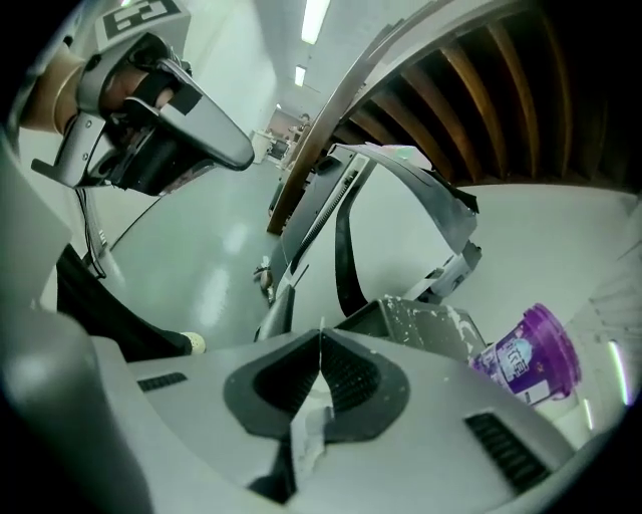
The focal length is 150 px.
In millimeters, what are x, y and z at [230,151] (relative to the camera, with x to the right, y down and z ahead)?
(-71, -81, 94)

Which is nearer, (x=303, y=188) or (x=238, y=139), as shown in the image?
(x=238, y=139)

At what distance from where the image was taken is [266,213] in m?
1.824

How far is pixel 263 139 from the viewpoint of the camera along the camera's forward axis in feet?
10.158

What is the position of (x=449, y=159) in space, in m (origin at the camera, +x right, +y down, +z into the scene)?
(1.200, -0.891, 1.011)

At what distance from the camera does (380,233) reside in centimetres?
38.6

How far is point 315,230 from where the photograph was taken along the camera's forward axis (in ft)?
1.854

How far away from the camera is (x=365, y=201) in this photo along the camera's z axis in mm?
416

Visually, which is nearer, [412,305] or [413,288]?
[412,305]

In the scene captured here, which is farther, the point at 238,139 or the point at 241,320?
the point at 241,320

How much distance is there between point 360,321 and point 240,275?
106.4 cm

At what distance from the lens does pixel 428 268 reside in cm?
38.9

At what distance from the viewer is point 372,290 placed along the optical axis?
1.379 ft

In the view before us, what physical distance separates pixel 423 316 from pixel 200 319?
1008 mm

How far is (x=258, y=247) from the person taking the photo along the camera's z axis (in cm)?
133.1

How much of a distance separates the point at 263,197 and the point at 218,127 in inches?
91.14

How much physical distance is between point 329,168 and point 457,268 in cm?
94.5
